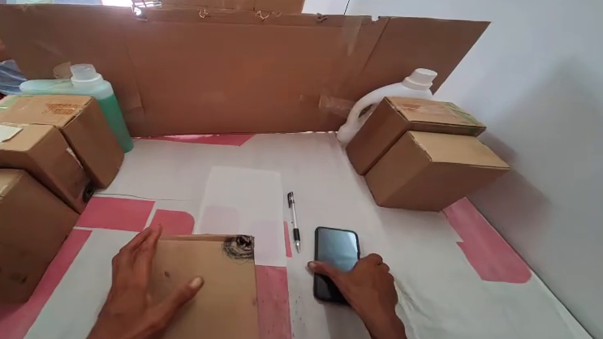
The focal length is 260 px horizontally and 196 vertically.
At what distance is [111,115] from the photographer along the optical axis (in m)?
0.464

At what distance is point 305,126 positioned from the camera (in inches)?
31.46

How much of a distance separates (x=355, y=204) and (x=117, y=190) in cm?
53.5

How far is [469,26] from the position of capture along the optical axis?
24.20 inches

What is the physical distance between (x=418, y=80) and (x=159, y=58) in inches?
23.39

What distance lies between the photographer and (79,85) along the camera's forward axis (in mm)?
396

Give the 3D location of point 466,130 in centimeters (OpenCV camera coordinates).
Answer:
(32.7, -11.3, 63.3)

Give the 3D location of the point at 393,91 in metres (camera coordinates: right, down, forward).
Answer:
(0.218, -0.254, 0.682)

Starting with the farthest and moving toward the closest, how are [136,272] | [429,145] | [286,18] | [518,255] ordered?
[518,255] > [429,145] > [286,18] > [136,272]

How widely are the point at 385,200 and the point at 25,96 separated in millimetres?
802

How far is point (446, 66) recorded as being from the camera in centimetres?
69.6

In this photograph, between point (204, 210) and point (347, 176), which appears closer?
point (204, 210)

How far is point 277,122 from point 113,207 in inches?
19.83

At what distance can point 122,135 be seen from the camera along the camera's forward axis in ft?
1.759

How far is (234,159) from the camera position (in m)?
0.661

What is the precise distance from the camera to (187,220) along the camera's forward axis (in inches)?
19.94

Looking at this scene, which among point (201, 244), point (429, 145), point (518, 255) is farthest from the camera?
point (518, 255)

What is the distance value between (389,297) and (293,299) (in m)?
0.141

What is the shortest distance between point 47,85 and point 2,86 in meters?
0.753

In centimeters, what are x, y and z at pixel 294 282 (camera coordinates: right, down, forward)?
(-1.9, 24.8, 49.3)

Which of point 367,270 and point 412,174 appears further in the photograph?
point 412,174

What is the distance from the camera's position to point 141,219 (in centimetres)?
48.2

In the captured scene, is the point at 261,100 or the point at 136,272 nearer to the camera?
the point at 136,272
